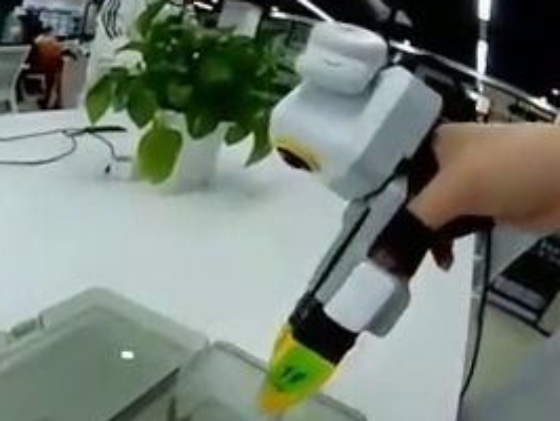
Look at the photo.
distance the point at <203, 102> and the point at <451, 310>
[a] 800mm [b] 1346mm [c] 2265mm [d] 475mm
d
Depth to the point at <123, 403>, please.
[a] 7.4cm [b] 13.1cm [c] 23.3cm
c
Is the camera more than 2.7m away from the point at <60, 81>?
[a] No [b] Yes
b
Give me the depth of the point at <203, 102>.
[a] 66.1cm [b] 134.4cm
a
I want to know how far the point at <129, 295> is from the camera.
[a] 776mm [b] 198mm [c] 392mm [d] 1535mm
c
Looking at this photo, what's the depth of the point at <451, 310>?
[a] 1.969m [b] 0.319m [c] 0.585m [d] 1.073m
c
